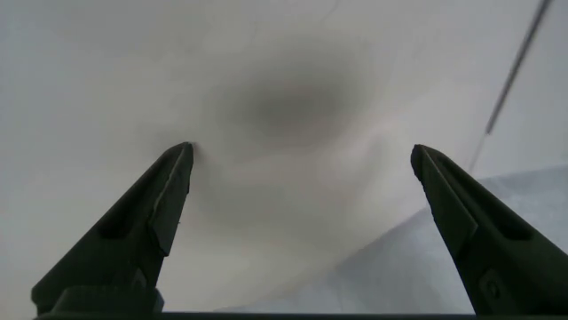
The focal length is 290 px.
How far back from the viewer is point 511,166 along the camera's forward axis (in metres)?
0.37

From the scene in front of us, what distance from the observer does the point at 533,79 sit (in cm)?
21.7
